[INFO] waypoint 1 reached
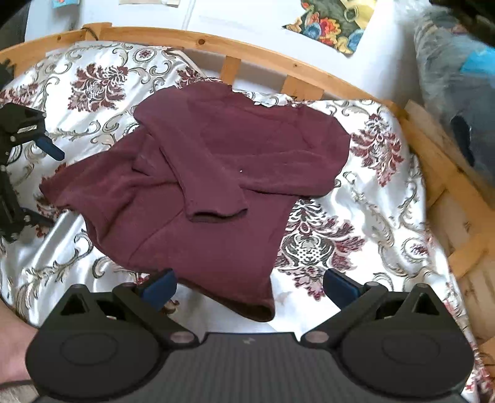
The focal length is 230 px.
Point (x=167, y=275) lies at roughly 11 cm from the camera.
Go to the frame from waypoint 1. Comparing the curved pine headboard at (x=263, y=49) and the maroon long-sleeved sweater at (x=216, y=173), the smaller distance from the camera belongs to the maroon long-sleeved sweater.
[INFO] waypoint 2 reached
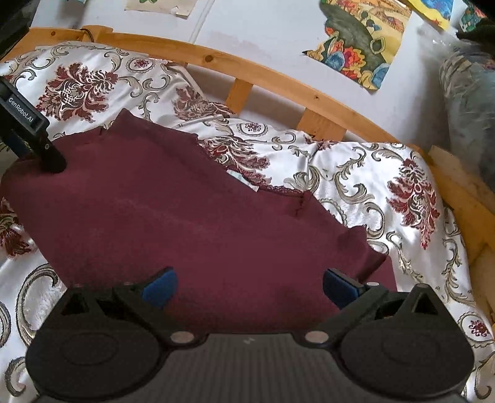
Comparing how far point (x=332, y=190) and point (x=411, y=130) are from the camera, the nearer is point (x=332, y=190).
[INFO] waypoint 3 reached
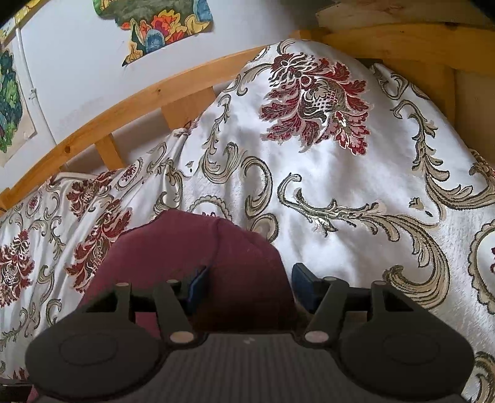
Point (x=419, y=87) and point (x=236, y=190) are 27 cm apart.
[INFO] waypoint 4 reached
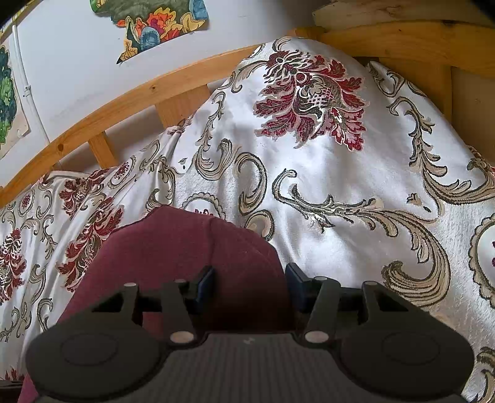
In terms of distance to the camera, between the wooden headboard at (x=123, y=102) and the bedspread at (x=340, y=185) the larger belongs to the wooden headboard.
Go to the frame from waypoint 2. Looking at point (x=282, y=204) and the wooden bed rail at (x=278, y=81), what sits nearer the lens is point (x=282, y=204).
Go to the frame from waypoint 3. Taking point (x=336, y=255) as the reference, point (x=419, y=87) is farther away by 4 cm.
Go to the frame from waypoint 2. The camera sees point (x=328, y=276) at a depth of 12 cm.
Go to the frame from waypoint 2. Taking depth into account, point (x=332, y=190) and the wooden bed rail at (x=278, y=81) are 32 cm apart.
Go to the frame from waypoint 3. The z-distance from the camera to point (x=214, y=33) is 40 cm.
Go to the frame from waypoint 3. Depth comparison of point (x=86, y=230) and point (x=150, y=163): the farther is point (x=150, y=163).
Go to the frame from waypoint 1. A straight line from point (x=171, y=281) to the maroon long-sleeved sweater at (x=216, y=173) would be 25 cm long.
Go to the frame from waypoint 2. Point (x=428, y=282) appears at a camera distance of 26 cm.
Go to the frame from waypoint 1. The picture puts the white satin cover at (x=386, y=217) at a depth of 38 cm.
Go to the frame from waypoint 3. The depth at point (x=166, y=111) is 43 cm.
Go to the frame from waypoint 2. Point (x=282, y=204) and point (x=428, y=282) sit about 26 cm from each other.
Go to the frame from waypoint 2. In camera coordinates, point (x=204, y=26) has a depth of 47 cm.
